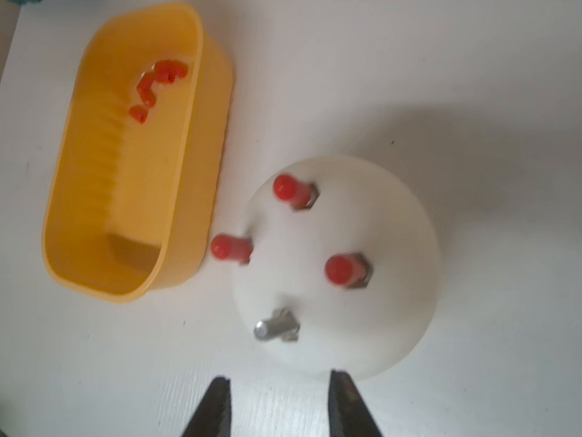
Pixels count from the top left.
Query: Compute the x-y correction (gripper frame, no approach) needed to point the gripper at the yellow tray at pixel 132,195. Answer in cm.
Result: 15.7 cm to the left, then 8.7 cm down
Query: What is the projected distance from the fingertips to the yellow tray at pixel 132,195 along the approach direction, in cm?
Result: 28.4 cm
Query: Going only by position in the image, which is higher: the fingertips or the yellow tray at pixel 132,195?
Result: the yellow tray at pixel 132,195
